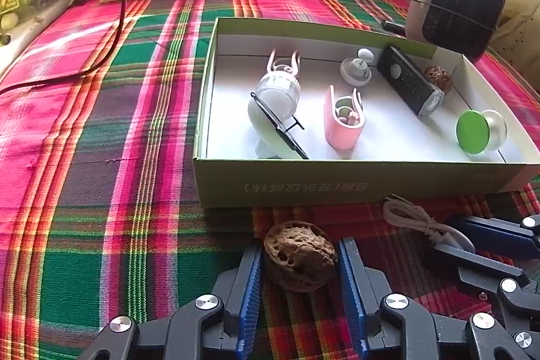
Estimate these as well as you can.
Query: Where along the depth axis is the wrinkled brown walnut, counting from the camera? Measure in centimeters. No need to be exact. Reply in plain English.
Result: Around 10 cm.
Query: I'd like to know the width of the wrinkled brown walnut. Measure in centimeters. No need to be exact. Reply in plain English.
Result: 3 cm wide.
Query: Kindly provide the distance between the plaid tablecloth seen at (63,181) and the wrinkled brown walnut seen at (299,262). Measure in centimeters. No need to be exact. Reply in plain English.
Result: Somewhere around 14 cm.
